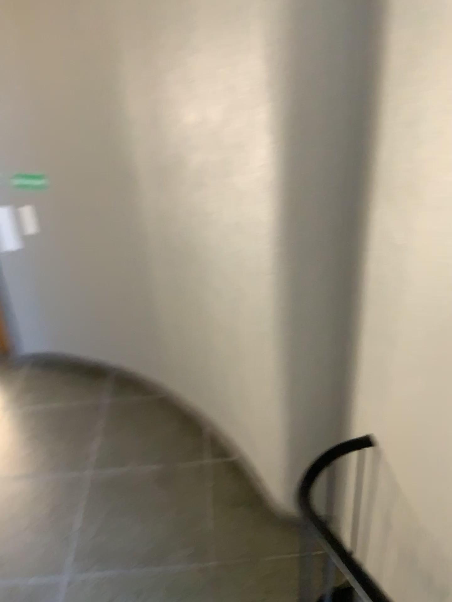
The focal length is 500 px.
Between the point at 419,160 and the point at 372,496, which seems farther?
the point at 372,496

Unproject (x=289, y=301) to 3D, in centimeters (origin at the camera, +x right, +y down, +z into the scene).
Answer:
(27, 3, 214)

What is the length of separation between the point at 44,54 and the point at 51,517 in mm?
2667

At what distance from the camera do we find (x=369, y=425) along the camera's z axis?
74.8 inches

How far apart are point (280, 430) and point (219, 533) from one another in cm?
68

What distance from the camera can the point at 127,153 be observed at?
2.93 metres

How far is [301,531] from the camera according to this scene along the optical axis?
95.3 inches

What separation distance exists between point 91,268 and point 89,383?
920 mm

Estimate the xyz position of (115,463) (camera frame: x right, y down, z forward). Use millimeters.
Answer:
(-675, 1040, 3105)

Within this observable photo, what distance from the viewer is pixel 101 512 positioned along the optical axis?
278 centimetres

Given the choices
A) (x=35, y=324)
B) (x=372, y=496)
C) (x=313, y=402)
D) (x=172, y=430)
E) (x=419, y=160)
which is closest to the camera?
(x=419, y=160)

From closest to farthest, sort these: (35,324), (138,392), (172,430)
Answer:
(172,430) < (138,392) < (35,324)

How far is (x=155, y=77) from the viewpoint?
99.1 inches

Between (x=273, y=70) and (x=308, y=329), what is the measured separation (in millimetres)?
1032

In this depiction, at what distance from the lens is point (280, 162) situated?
1.90m

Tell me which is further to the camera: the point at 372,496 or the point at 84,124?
the point at 84,124

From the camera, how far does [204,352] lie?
3.05 meters

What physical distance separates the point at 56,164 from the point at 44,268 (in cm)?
86

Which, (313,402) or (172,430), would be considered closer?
(313,402)

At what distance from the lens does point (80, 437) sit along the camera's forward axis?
10.9 ft

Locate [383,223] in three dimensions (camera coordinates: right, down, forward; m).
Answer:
(0.51, -0.23, 1.61)

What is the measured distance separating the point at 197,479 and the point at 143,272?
1.32 metres

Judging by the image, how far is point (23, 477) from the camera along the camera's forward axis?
3051 mm
